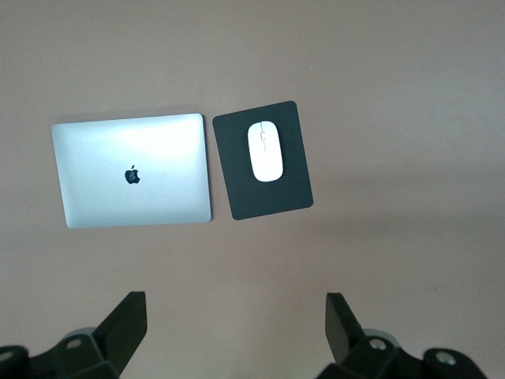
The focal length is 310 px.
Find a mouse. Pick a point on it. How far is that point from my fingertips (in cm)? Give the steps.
Where the fingertips would meet: at (235, 308), depth ≈ 16.4 cm
Mouse: at (265, 154), depth ≈ 57.4 cm
Ahead = object depth - fingertip depth = 57.4 - 16.4 = 41.0 cm
Right of the fingertips ≈ 3.0 cm
Down from the fingertips ≈ -13.4 cm
Distance = √(ahead² + right² + down²) = √(41.0² + 3.0² + (-13.4)²) = 43.2 cm
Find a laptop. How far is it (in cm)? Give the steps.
Position in the image: (132, 171)
Edge pixels: (59, 178), (206, 167)
Span in pixels = √((206 - 59)² + (178 - 167)²) = 147 px
Actual span ≈ 30.2 cm
Distance from the camera = focal length · actual span / span in pixels = 310 · 30.2 / 147 = 63.7 cm
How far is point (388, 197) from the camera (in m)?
0.597
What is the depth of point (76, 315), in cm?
66.2
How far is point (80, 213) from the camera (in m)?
0.624
